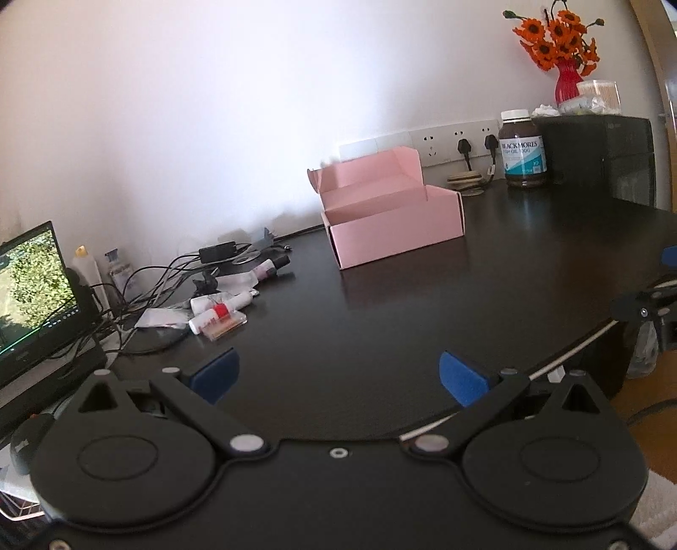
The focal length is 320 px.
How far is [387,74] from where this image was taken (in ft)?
2.023

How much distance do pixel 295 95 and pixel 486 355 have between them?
0.643m

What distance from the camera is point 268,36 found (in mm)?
550

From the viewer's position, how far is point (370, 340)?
239mm

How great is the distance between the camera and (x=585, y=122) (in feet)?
1.370

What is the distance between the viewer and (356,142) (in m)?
0.654

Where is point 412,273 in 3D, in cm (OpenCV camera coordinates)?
(7.8, -0.2, 33.0)

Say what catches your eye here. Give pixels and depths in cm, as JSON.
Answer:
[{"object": "small tube", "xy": [212, 315], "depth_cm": 33.1}, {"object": "red vase", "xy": [567, 83], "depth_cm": 54.0}]

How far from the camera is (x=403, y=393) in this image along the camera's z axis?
0.176 metres

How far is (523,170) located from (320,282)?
48.3cm

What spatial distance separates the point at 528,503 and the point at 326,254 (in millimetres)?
444

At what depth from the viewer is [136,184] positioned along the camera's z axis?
604 mm

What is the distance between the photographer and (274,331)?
289 millimetres

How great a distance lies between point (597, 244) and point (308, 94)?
0.615 meters

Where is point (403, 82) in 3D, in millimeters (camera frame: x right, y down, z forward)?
(148, -451, 627)

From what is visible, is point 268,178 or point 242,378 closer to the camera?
point 242,378

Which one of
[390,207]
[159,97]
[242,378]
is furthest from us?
[159,97]

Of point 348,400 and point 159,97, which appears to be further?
point 159,97
